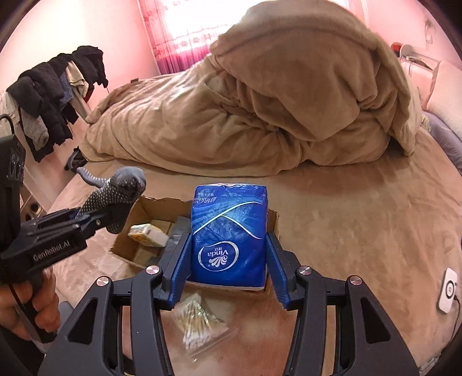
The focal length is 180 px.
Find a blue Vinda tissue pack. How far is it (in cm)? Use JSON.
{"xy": [229, 234], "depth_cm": 10.9}
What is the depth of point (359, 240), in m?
0.244
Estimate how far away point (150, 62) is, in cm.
217.6
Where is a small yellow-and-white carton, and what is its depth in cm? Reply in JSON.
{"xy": [149, 232], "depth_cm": 25.1}
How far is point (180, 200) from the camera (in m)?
0.288
